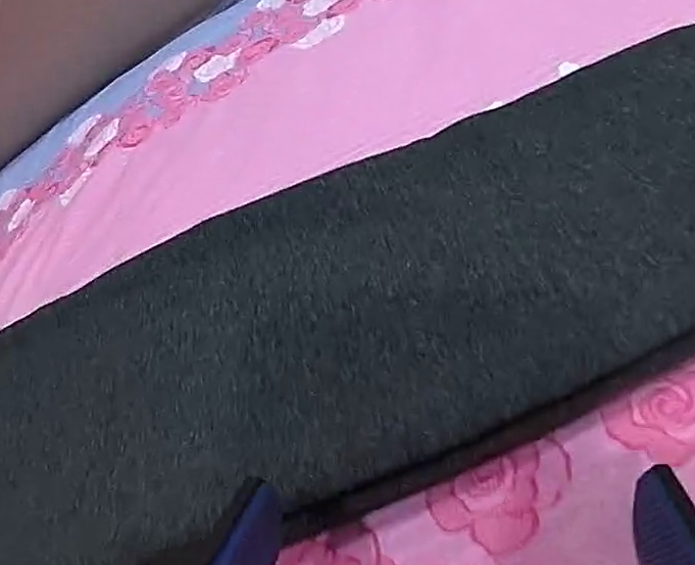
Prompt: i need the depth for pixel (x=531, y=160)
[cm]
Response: 18.2

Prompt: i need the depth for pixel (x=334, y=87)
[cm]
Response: 30.2

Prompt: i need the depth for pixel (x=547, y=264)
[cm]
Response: 15.2

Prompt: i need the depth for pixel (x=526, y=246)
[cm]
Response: 16.0

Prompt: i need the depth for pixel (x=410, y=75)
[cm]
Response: 27.5

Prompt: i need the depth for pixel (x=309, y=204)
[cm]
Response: 21.5

